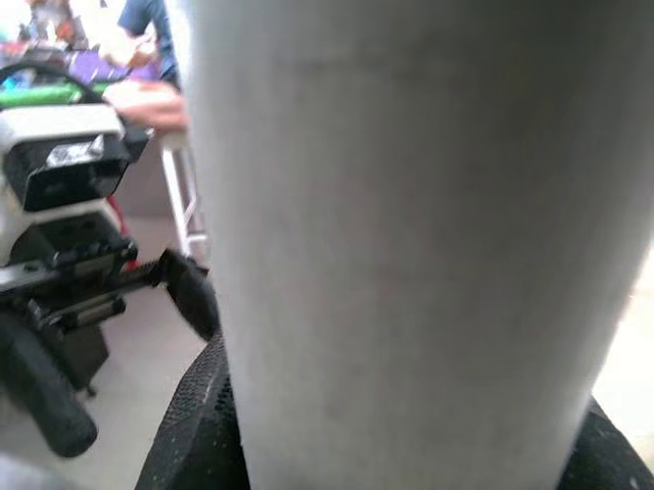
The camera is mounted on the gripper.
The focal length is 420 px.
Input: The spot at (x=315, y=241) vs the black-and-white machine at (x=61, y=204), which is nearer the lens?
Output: the spot at (x=315, y=241)
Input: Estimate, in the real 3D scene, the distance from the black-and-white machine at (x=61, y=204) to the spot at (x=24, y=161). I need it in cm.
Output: 2.8 centimeters
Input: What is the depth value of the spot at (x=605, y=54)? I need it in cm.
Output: 3.7 centimeters
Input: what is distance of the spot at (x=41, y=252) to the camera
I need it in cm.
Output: 18.6 centimeters
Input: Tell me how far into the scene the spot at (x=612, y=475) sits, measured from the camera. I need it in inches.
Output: 2.3 inches
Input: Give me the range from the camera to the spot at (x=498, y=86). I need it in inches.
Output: 1.5 inches
